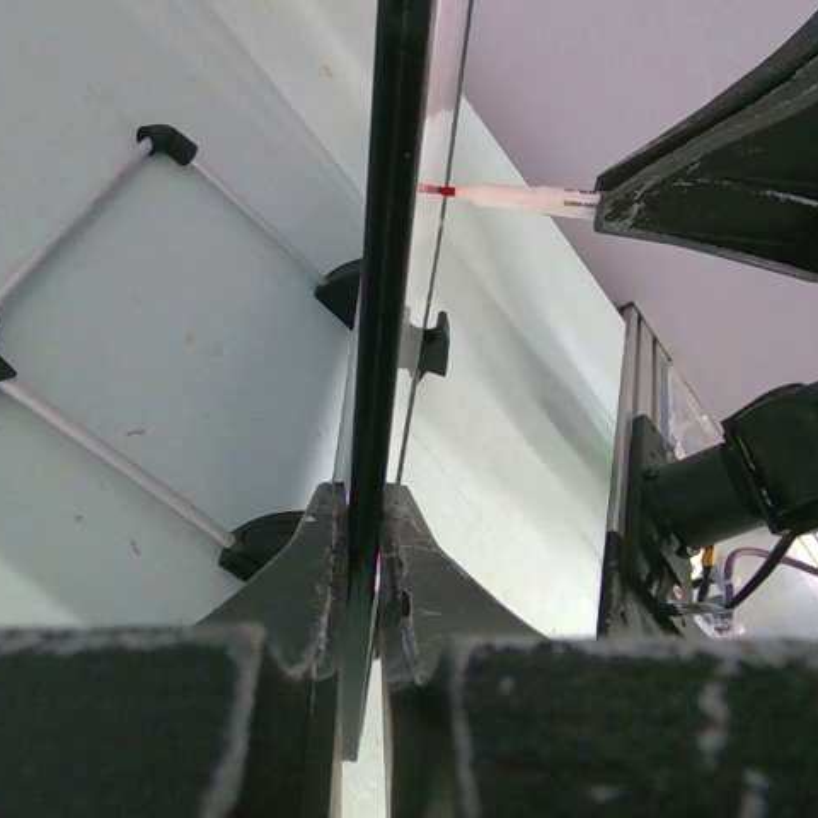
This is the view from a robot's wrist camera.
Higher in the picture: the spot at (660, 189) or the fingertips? the spot at (660, 189)
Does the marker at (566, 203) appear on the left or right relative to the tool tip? right
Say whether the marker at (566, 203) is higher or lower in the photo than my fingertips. higher
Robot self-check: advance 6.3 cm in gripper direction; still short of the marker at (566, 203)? yes
